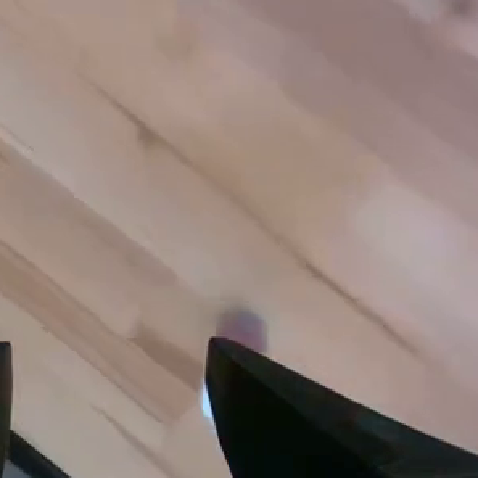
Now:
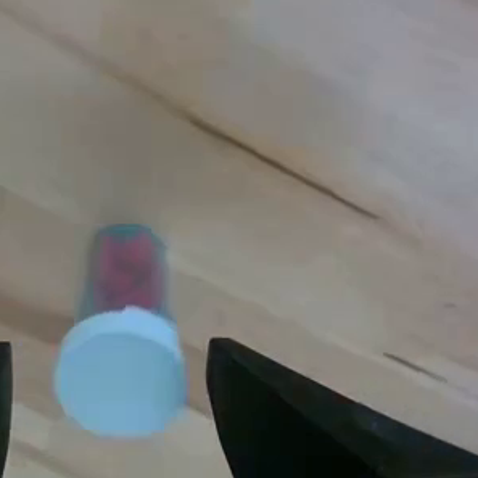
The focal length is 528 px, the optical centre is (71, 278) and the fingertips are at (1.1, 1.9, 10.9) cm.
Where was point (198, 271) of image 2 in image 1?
[287, 347]
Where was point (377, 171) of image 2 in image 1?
[412, 314]
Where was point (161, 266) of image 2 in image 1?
[264, 340]
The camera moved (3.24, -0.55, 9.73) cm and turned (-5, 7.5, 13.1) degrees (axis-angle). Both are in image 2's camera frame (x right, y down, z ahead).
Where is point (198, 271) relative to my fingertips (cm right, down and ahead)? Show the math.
In image 1: (287, 347)
Lens distortion: small, but the shift is too small to rely on once the turn is undone
Depth by eye ~ 15.4 cm
Right of the camera = (x - centre x) * depth / focal length = (198 - 71) * 15.4 / 528 = 3.7 cm
Down from the camera = (y - centre y) * depth / focal length = (271 - 278) * 15.4 / 528 = -0.2 cm
Offset = (right, down, depth) - fingertips = (3.7, -0.2, 15.4) - (1.1, 1.9, 10.9) = (2.6, -2.1, 4.5) cm
Between the fingers? no
